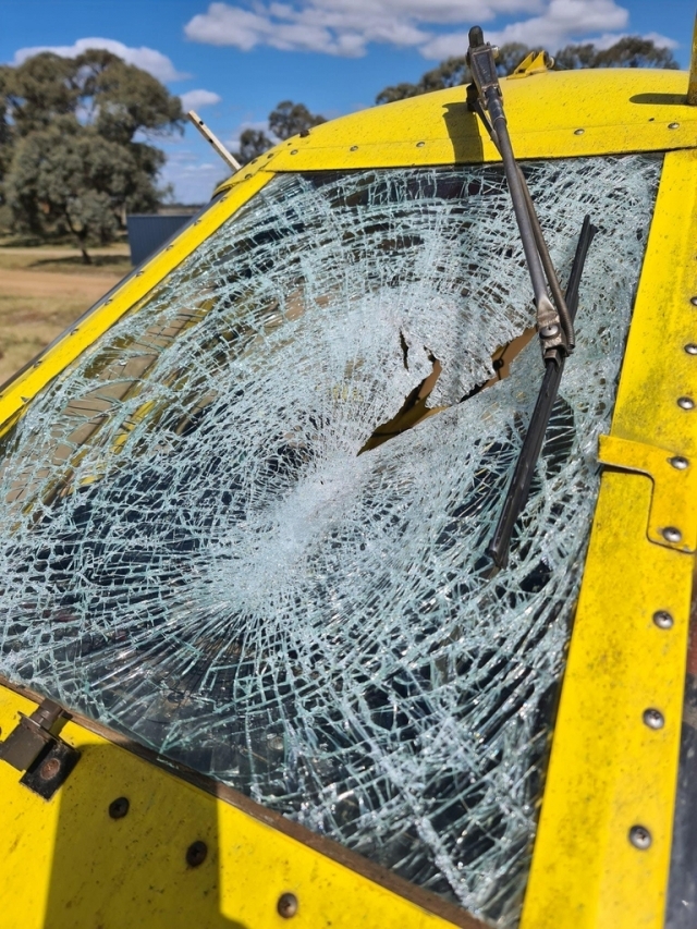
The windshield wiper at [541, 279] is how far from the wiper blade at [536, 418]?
Approx. 4.5 inches

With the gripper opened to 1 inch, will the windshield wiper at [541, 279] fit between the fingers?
No

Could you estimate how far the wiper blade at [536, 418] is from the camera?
Approx. 27.1 inches

